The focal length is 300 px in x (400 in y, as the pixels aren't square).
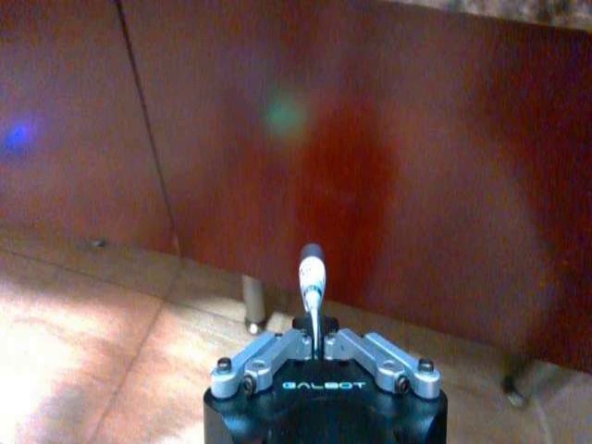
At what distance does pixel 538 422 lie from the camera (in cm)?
63.8

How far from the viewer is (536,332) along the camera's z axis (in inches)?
18.63

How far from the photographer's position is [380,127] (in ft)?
1.179

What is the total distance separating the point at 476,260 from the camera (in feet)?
1.406

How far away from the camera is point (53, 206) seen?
1.929 feet

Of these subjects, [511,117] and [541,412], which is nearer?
[511,117]

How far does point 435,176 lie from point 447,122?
5.5cm

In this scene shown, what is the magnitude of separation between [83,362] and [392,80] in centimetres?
76.1

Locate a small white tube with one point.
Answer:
(311, 273)

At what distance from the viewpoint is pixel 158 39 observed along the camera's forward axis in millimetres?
367

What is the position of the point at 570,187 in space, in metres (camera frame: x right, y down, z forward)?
(0.313, -0.035, 0.345)

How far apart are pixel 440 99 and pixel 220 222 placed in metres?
0.351

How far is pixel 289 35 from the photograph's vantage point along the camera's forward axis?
0.330m

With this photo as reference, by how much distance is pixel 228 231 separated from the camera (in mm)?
512

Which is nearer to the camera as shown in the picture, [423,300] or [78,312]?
[423,300]

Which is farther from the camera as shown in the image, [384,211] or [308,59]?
[384,211]

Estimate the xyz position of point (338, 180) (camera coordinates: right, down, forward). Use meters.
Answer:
(0.053, -0.048, 0.411)

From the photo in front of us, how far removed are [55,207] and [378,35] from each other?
2.093ft
